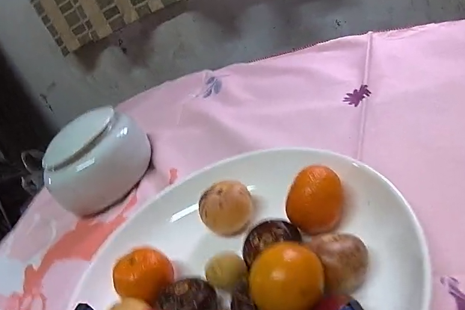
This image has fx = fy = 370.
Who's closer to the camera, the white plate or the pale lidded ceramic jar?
the white plate
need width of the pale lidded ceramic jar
approximately 13.3 cm
